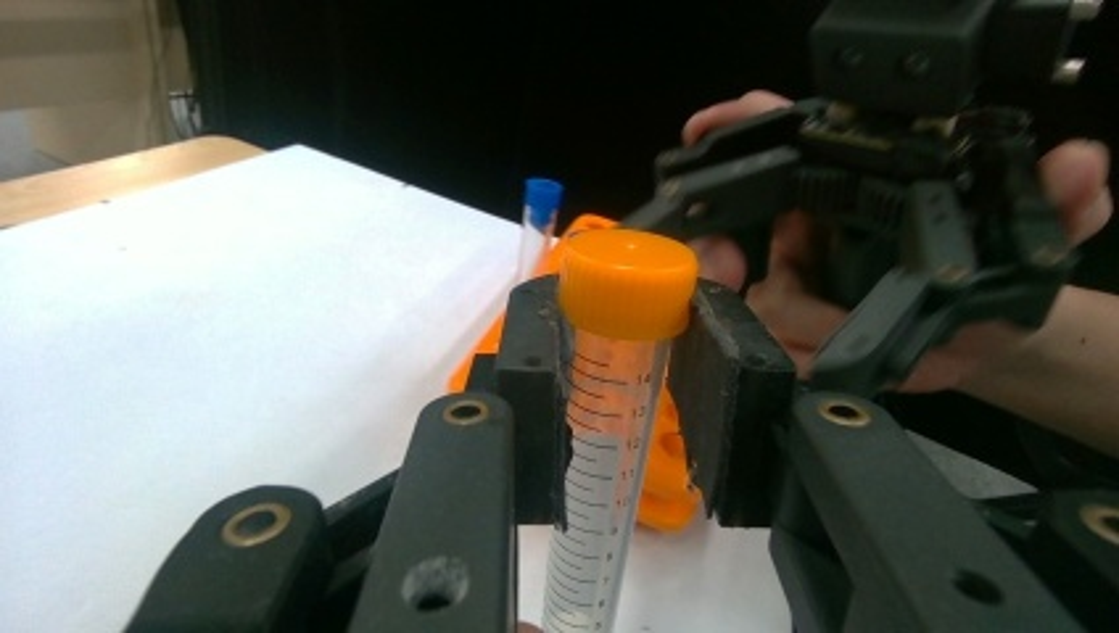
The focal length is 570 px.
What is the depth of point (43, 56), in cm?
131.0
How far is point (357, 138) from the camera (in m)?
1.331
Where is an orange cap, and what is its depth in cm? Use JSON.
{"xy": [626, 270], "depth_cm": 9.0}
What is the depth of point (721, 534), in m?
0.279
